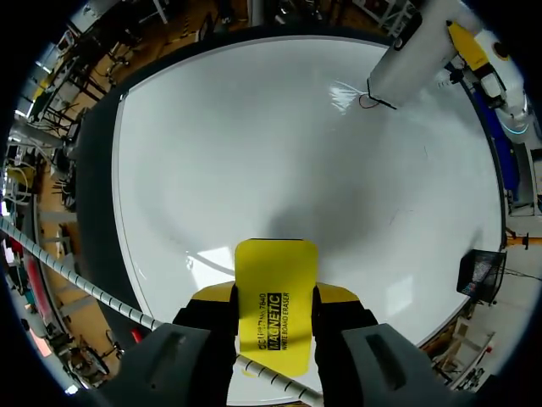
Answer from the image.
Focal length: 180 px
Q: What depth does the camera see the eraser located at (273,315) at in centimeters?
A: 9.0
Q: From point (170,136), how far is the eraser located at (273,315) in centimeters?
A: 21.4
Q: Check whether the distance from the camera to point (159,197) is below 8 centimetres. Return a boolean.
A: false
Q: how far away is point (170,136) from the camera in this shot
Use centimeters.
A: 17.9
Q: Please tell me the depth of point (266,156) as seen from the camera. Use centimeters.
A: 17.9
